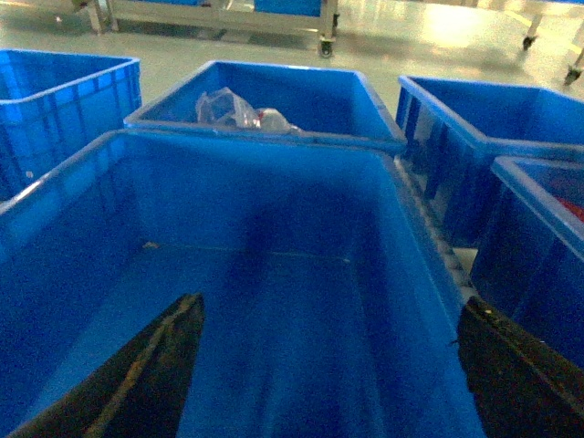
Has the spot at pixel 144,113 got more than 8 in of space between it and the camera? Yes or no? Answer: yes
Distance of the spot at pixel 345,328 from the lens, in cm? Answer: ~40.6 cm
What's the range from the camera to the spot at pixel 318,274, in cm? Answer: ~47.2 cm
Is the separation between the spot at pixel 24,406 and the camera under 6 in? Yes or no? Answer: no
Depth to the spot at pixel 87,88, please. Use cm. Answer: ~64.1 cm
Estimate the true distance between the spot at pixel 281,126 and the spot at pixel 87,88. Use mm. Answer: ~354 mm
